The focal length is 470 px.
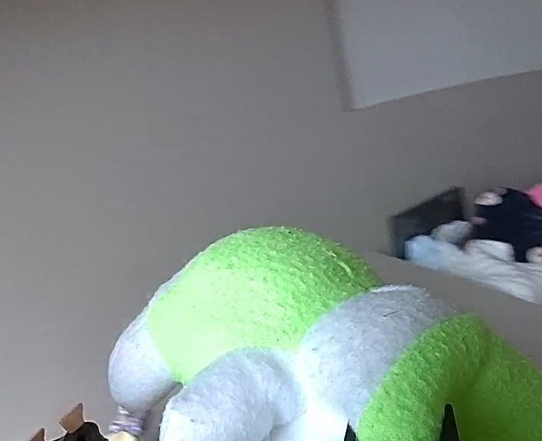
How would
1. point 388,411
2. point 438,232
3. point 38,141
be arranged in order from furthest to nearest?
point 438,232
point 38,141
point 388,411

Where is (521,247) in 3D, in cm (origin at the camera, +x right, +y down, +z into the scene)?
(38.9, 3.4, 65.2)

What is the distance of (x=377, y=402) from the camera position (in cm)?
9.7

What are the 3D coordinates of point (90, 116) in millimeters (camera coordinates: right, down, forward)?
(-201, -118, 474)

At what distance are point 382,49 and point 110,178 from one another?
41.9 cm

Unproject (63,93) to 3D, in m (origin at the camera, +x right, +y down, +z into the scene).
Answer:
(-0.228, -0.141, 0.454)

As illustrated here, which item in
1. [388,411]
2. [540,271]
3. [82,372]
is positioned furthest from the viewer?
[540,271]

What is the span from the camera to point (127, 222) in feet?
1.691

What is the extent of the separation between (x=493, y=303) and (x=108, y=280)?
0.458 metres

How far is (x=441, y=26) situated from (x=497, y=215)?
13.30 inches

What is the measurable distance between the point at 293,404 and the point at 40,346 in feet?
1.521

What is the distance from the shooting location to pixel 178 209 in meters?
0.543

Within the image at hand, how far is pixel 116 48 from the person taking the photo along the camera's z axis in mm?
473

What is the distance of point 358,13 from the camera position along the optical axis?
61.7 centimetres

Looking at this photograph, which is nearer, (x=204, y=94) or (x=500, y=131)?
(x=204, y=94)

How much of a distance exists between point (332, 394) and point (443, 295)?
1.622 feet

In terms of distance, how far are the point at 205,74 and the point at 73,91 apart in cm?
15.6

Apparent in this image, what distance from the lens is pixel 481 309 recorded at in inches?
19.81

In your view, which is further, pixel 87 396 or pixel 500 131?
pixel 500 131

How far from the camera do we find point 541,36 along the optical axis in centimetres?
85.0

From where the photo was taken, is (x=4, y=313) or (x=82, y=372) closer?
(x=4, y=313)

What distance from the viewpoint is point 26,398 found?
0.470m

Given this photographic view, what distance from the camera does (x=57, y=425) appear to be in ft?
1.606
